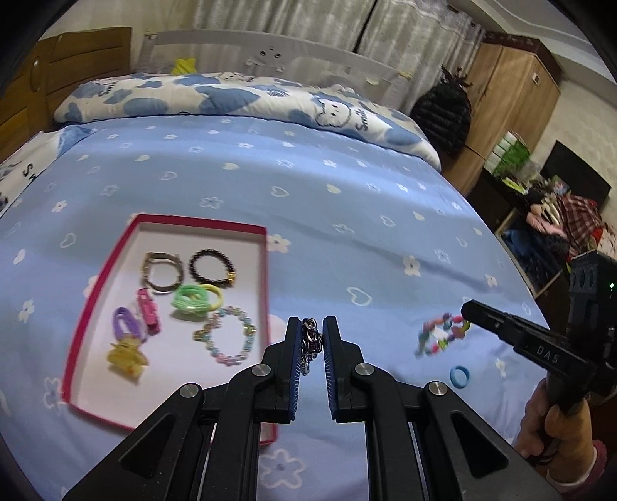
Which is closer to the camera if you compare the red-rimmed tray located at column 262, row 277 and the folded blue-and-white quilt located at column 239, row 100?
Answer:
red-rimmed tray
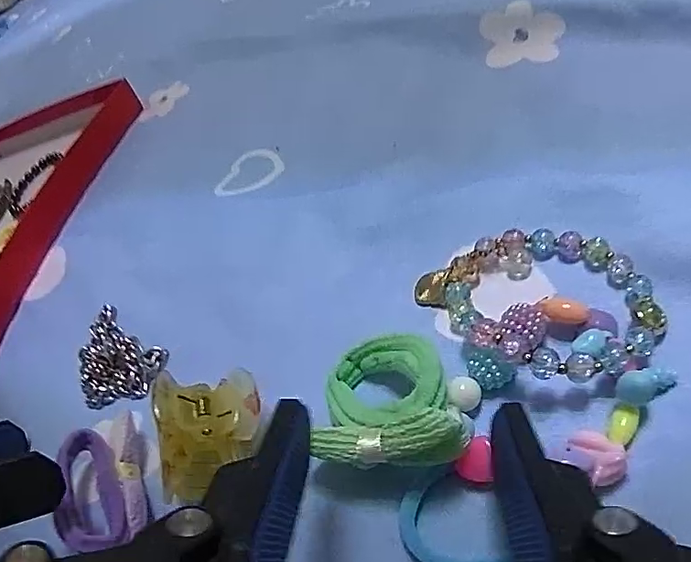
Which is closer to the camera if you compare the spot at column 685, row 504 and the spot at column 207, row 274?
Answer:
spot at column 685, row 504
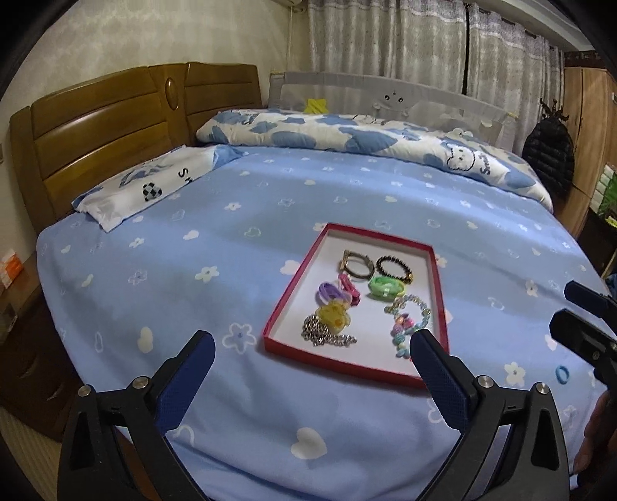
Which is closer to the camera if you compare the spot at column 325, row 251 and the pillow located at column 143, row 189?
Answer:
spot at column 325, row 251
